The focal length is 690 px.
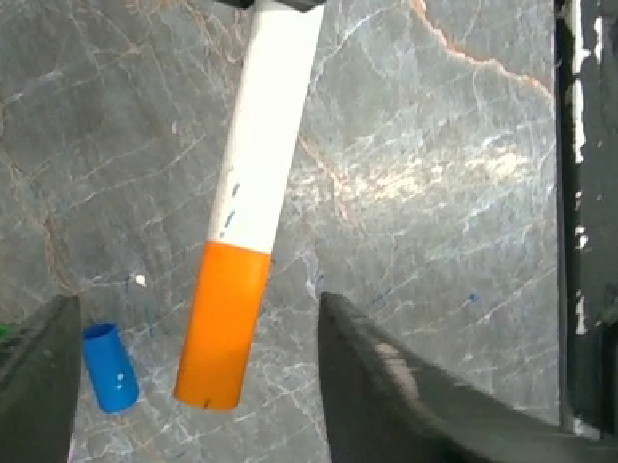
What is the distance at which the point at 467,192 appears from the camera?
0.269m

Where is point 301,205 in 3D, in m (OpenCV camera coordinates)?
(-0.004, -0.010, 0.259)

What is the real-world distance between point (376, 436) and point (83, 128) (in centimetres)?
17.7

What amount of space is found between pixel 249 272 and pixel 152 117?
133 millimetres

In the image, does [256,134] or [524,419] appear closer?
[524,419]

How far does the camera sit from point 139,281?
0.255 m

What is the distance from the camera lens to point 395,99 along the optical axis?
0.255 meters

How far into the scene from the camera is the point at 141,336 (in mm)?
261

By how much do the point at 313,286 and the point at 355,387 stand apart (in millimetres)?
155

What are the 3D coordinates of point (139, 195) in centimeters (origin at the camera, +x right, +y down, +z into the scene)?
(-6.2, -1.3, 24.7)

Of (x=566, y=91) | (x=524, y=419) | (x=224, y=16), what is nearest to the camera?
(x=524, y=419)

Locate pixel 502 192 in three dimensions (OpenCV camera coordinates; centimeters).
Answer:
(7.1, -1.5, 27.1)

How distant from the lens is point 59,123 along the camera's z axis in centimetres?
23.6

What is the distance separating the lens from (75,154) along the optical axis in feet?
0.785

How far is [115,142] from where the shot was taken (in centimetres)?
24.1

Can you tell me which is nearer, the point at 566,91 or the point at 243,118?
the point at 243,118

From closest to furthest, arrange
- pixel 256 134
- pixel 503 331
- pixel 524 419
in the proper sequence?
1. pixel 524 419
2. pixel 256 134
3. pixel 503 331

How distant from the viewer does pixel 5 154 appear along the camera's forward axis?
0.235 meters

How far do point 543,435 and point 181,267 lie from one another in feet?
0.620

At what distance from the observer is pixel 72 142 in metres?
0.238

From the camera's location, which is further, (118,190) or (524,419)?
(118,190)

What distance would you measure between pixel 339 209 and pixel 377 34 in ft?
0.211

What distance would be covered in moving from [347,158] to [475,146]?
47 mm
